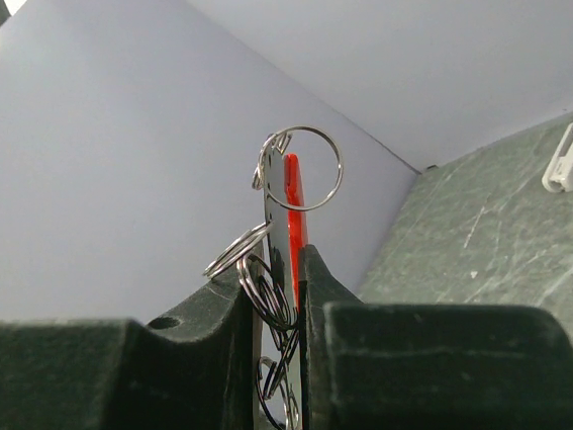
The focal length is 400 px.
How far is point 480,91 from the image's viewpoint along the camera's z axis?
0.65 m

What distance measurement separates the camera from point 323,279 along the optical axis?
104 mm

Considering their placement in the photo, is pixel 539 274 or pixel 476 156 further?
pixel 476 156

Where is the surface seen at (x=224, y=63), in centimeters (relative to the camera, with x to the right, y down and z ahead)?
(-13.4, -33.0, 85.8)

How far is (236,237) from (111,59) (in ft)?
1.43

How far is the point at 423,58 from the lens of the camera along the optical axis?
0.66 meters

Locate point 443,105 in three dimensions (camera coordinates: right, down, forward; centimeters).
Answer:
(29.3, -20.5, 72.6)

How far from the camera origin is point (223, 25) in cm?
86.2

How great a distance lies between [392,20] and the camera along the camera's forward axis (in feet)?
2.05

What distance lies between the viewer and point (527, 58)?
1.820ft

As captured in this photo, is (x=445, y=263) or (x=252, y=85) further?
(x=252, y=85)

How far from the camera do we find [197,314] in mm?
83

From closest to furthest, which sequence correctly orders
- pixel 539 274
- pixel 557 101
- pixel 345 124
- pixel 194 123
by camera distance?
pixel 539 274 < pixel 557 101 < pixel 194 123 < pixel 345 124

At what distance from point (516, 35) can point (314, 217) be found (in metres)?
0.50

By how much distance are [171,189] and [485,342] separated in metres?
0.80

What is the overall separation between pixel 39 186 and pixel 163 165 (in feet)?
0.71

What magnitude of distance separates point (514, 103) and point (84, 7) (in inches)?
32.67

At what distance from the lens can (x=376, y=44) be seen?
2.249ft

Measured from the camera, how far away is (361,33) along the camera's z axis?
681mm

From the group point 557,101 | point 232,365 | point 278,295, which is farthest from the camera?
point 557,101

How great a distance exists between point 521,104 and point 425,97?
167 mm

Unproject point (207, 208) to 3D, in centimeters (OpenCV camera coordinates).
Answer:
(-15.8, -1.3, 80.9)

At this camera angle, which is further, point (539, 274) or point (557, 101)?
point (557, 101)
